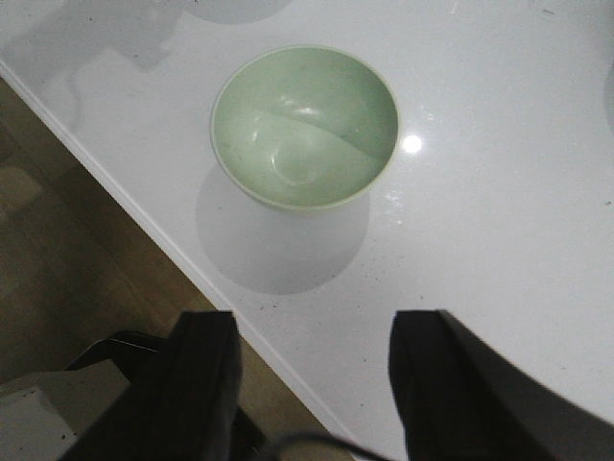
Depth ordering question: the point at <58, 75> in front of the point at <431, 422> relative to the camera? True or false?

false

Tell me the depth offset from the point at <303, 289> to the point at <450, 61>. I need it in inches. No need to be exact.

Around 3 inches deeper.

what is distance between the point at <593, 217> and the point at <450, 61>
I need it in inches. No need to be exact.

7 inches

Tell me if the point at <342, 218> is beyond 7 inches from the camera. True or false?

true

